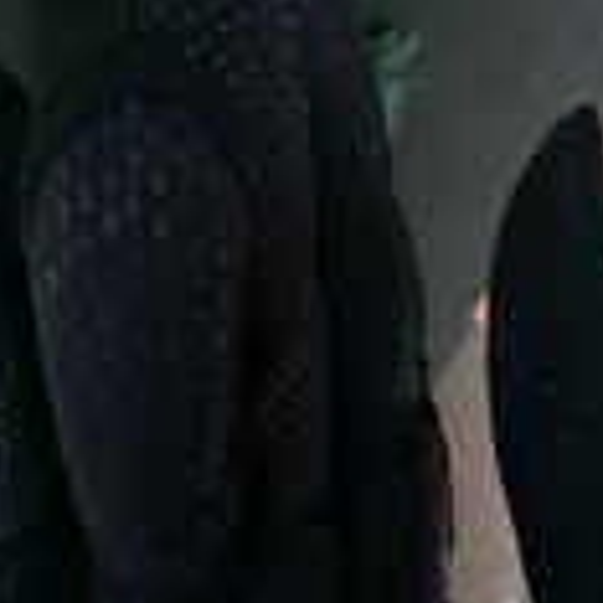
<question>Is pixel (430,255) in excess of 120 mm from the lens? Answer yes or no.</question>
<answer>Yes.</answer>
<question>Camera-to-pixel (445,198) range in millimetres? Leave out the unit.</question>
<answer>181</answer>
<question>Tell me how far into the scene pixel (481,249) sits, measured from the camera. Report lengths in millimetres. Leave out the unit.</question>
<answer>202</answer>
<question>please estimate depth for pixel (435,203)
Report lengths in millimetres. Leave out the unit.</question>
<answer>181</answer>
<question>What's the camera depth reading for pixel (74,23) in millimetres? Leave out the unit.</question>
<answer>120</answer>
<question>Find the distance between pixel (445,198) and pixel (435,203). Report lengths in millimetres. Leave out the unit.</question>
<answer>3</answer>
